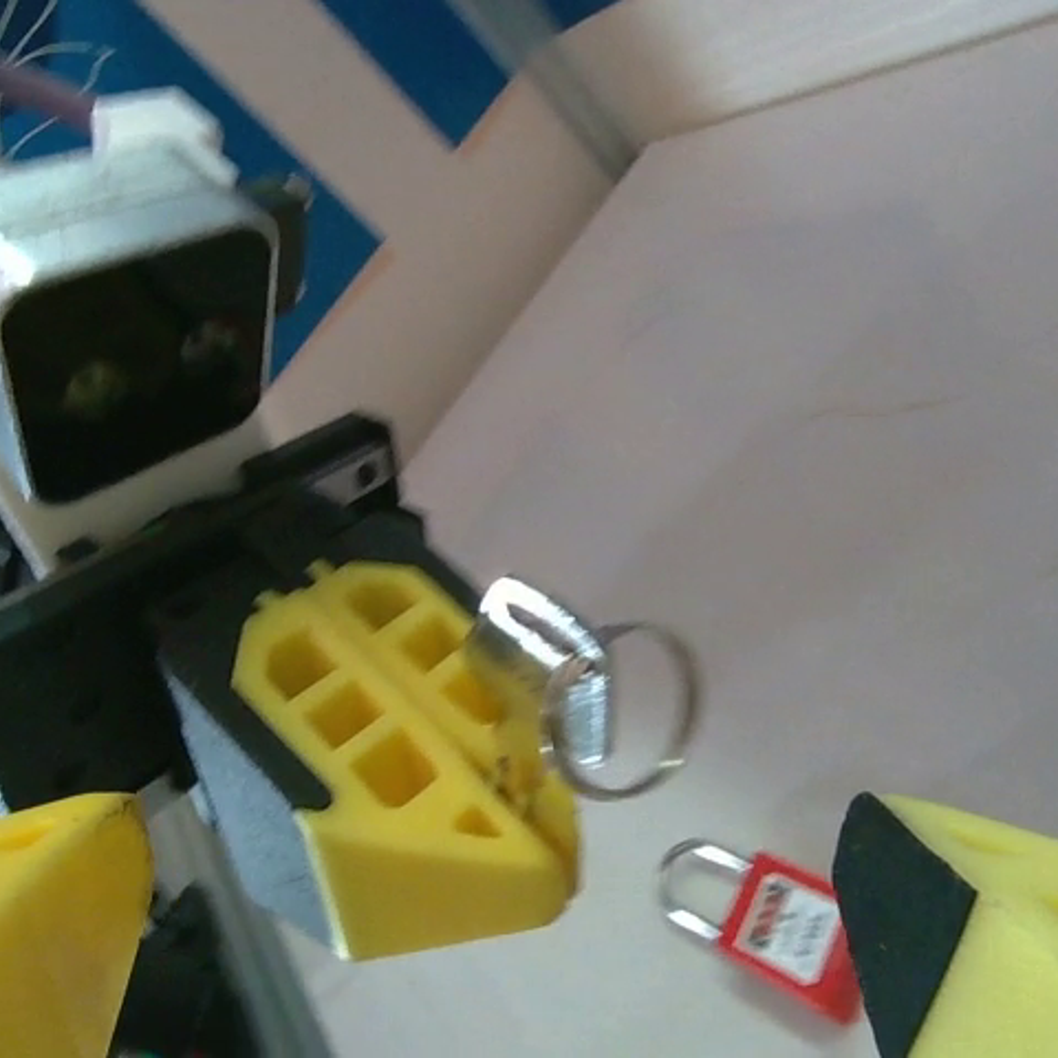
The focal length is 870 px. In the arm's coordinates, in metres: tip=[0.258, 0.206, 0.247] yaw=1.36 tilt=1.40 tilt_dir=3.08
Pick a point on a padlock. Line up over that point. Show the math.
Padlock: pixel (781, 931)
Going straight down, the gripper lands: below the picture
Error right in the picture: about -0.062 m
Error up in the picture: about 0.086 m
Picture right, in the arm's axes = (cos(yaw), sin(yaw)) = (cos(1.36), sin(1.36)) = (0.209, 0.978)
Picture up, in the arm's axes = (-sin(yaw), cos(yaw)) = (-0.978, 0.209)
Move = error right * picture right + error up * picture up = -0.062 * (0.209, 0.978) + 0.086 * (-0.978, 0.209) = (-0.097, -0.043) m
Goal = tip + move = (0.258, 0.206) + (-0.097, -0.043) = (0.161, 0.163) m
Length of the move = sqrt((-0.097)^2 + (-0.043)^2) = 0.106 m
Lined up before the move (within 0.02 m)? 0.106 >= 0.02, so no
